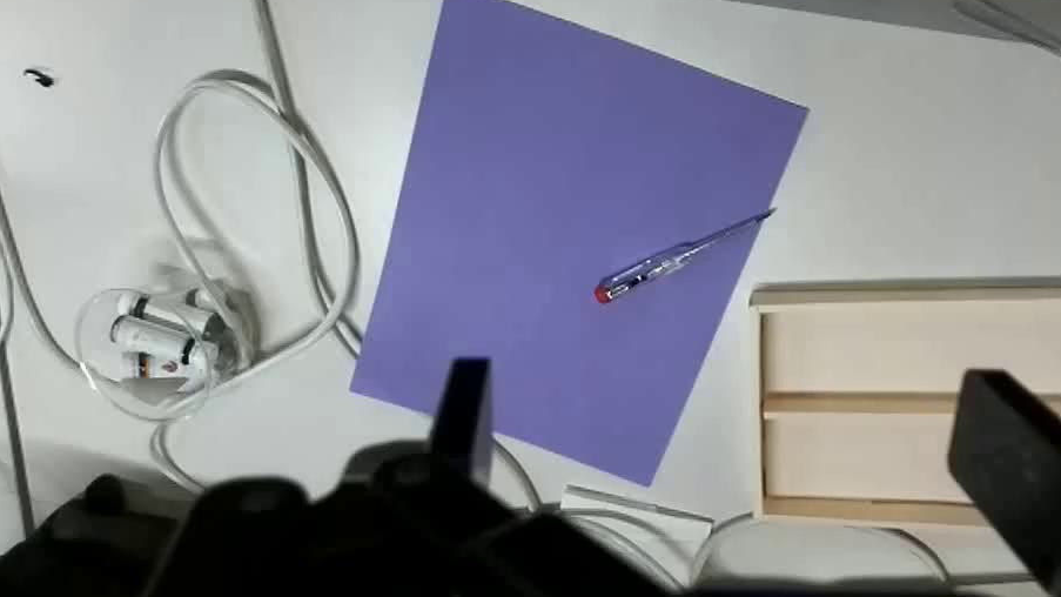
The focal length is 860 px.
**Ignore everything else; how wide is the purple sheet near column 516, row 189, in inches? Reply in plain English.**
The purple sheet near column 516, row 189 measures 10.2in across.

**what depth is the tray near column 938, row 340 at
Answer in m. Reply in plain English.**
The tray near column 938, row 340 sits 0.606m from the camera.

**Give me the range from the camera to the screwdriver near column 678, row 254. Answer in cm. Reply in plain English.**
The screwdriver near column 678, row 254 is at a depth of 62.4cm.

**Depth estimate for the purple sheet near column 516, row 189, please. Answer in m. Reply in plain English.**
The purple sheet near column 516, row 189 sits 0.633m from the camera.

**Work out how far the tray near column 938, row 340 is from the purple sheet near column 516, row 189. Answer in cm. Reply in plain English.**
Measured point to point, the tray near column 938, row 340 and the purple sheet near column 516, row 189 are 31.8cm apart.

